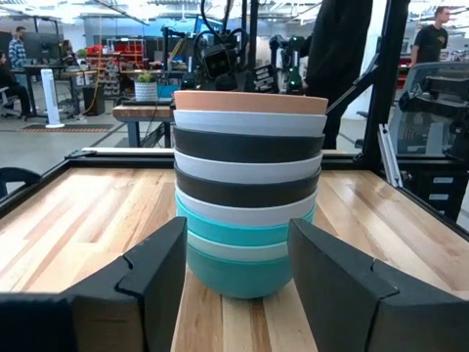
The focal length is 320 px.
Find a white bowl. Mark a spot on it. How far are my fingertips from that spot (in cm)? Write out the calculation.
Where the fingertips would meet: pixel (243, 234), depth ≈ 11.0 cm
White bowl: pixel (236, 122), depth ≈ 23.9 cm
Ahead = object depth - fingertip depth = 23.9 - 11.0 = 12.9 cm
Right of the fingertips ≈ 0.7 cm
Down from the fingertips ≈ -6.1 cm
Straight-line distance = √(ahead² + right² + down²) = √(12.9² + 0.7² + (-6.1)²) = 14.3 cm
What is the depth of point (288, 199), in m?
0.265
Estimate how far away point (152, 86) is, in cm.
199.0
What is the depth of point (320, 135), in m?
0.276
